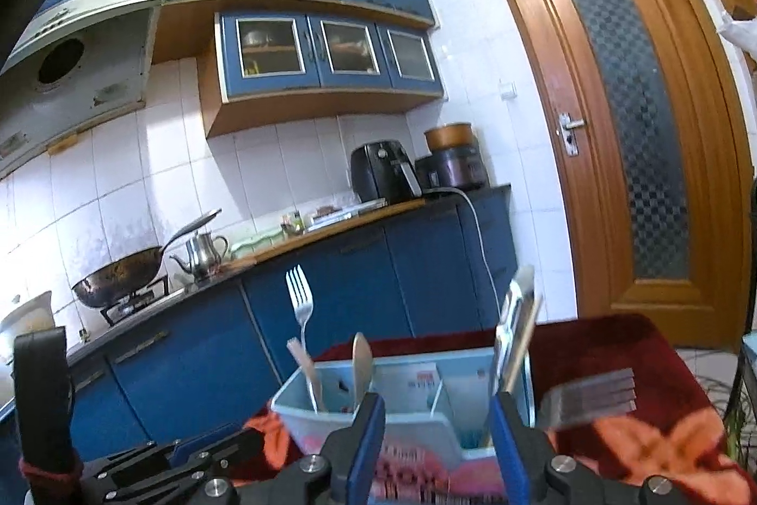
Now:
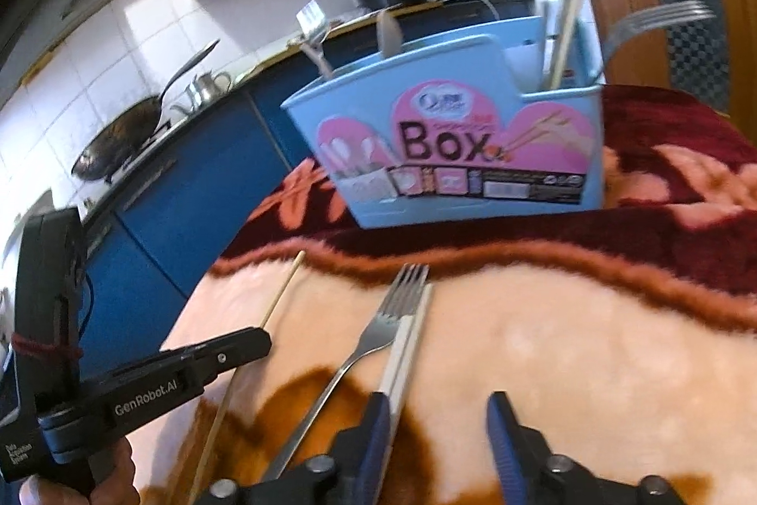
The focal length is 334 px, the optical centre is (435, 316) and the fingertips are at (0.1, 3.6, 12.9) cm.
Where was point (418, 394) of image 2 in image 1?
out of view
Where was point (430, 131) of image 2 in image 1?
[392, 467]
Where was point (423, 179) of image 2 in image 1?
[387, 489]
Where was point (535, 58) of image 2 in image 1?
[486, 392]
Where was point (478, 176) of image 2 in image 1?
[429, 494]
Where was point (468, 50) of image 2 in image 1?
[422, 427]
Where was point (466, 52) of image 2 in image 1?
[421, 428]
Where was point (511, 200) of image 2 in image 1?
out of view
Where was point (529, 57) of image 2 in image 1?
[481, 390]
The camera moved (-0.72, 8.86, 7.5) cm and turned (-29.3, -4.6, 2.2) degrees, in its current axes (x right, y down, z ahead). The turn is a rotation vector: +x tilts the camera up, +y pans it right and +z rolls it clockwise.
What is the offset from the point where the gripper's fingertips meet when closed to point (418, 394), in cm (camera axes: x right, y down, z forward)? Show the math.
Same point in image 1: out of view, so can't triangulate
Estimated depth ≈ 14.3 cm
Right of the camera = (x - centre x) × depth / focal length = (418 - 435) × 14.3 / 334 = -0.7 cm
Down from the camera = (y - centre y) × depth / focal length = (394 - 316) × 14.3 / 334 = 3.3 cm
Offset = (right, down, depth) - fingertips = (-0.7, 3.3, 14.3) - (0.1, 3.6, 12.9) = (-0.8, -0.3, 1.4) cm
Would the fingertips close on that exact spot? maybe
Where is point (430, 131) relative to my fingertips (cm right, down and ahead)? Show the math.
Same point in image 1: (392, 467)
Lens distortion: too large to triangulate
Estimated depth ≈ 16.5 cm
Right of the camera ≈ -0.3 cm
Down from the camera ≈ -10.2 cm
Offset = (right, down, depth) - fingertips = (-0.3, -10.2, 16.5) - (0.1, 3.6, 12.9) = (-0.4, -13.8, 3.6) cm
Would the fingertips close on that exact spot? no
